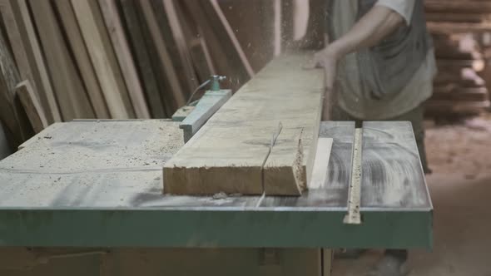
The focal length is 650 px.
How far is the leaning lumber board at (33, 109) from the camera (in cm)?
245.1
